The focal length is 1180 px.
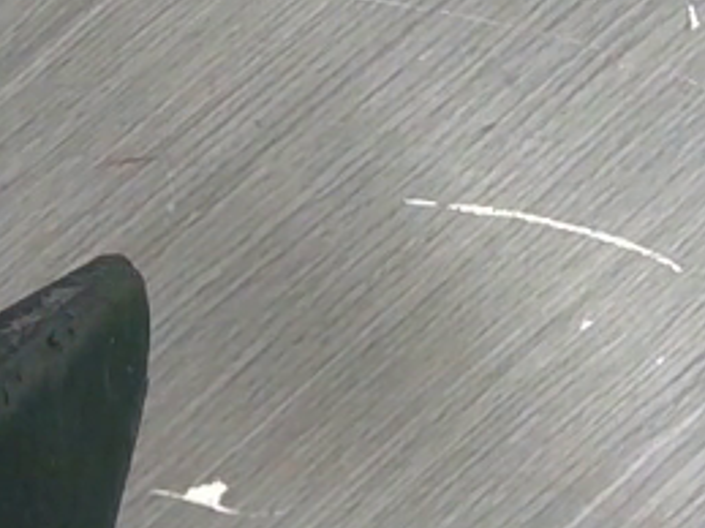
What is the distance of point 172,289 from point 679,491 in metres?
0.151

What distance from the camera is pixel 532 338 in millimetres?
328

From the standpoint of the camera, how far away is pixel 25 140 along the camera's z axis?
1.099 feet

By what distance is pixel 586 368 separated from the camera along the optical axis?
32.8cm

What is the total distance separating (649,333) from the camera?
32.7cm

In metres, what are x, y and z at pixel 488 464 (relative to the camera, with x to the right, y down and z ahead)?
(0.038, 0.054, 0.329)

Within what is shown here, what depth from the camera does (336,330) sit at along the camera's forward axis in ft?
1.086

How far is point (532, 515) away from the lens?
329 millimetres

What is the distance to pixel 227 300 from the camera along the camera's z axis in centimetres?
33.2

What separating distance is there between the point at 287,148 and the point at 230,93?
2.2 cm

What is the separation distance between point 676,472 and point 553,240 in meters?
0.072

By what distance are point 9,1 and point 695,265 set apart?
0.679ft

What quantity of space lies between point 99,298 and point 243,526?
0.211 meters

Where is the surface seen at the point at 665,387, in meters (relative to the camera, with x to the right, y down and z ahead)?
(0.088, 0.034, 0.327)

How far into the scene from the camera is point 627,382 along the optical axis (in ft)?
1.074

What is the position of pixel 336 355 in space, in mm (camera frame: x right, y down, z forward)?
(-4, 24, 331)

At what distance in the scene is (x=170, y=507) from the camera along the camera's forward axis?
33.3 centimetres
